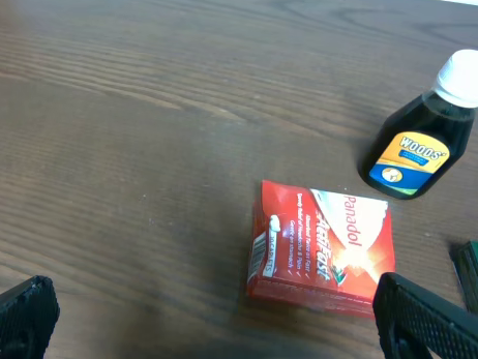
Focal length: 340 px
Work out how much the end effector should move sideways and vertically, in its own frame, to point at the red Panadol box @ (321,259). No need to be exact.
The gripper should go 0.07m right and 0.06m down.
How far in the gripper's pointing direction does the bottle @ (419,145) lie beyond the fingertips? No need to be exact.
It's 0.14m.
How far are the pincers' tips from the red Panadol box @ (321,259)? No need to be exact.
roughly 0.12m
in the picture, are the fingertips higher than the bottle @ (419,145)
No.
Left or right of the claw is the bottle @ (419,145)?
Right, I think.
